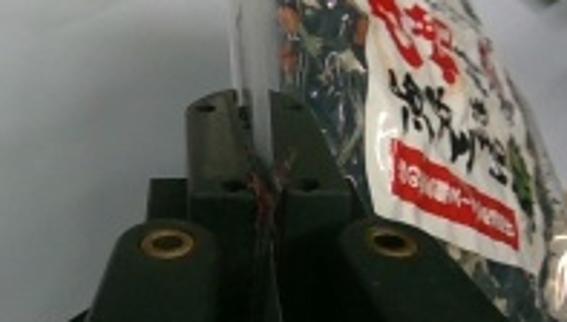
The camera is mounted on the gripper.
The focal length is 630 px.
1. Could you estimate how far the surface at (x=202, y=142) is from the camera, in cm?
9.6
2. Estimate depth: the surface at (x=424, y=116). Report lengths in cm.
16.8
3. Given 3.8 cm, is the surface at (x=436, y=248) nearer the camera than that?
no
4. How distant is the surface at (x=441, y=222) from the surface at (x=554, y=110), in cm?
22.7
5. What depth does the camera see the surface at (x=554, y=110) at, in cm?
36.0
6. what depth is the surface at (x=441, y=222) at
Report lengths in cm.
16.3
7. Estimate the camera's range to the surface at (x=554, y=153). Report lengths in cm.
34.5
8. Find the distance between the surface at (x=424, y=116) and the surface at (x=418, y=81). Report lengths in cm.
0.9
